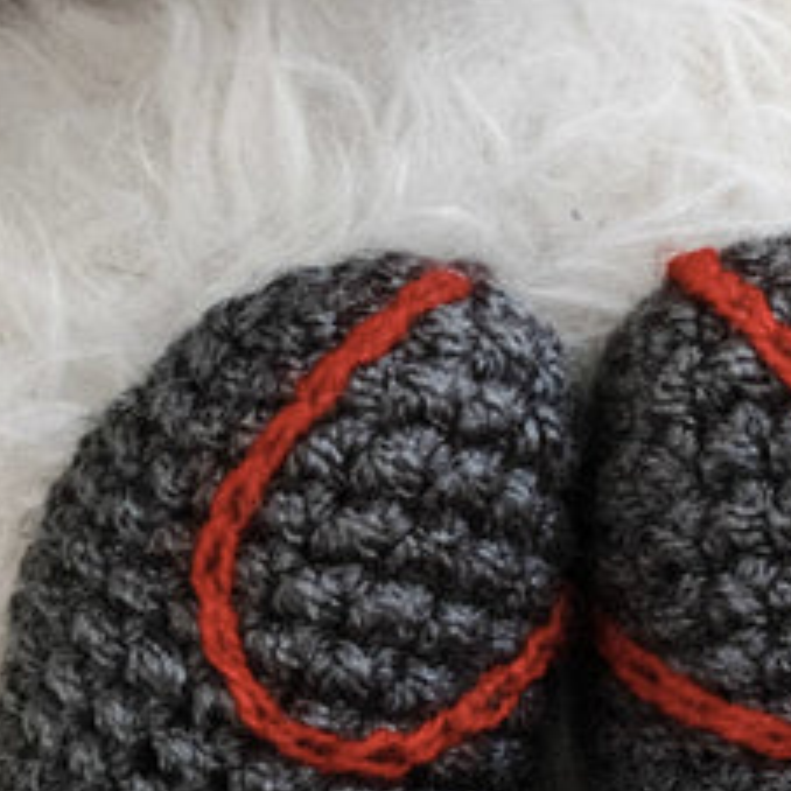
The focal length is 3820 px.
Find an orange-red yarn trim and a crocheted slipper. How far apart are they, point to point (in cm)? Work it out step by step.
Orange-red yarn trim: pixel (250, 502), depth ≈ 45.0 cm
Crocheted slipper: pixel (302, 691), depth ≈ 45.0 cm
Difference across the image ≈ 2.3 cm
Depth difference = 45.0 − 45.0 = 0.0 cm
Distance = √(difference across the image² + depth difference²) = √(2.3² + 0.0²) = 2.3 cm
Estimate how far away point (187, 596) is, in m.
0.453
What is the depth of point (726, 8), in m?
0.461
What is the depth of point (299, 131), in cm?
46.5
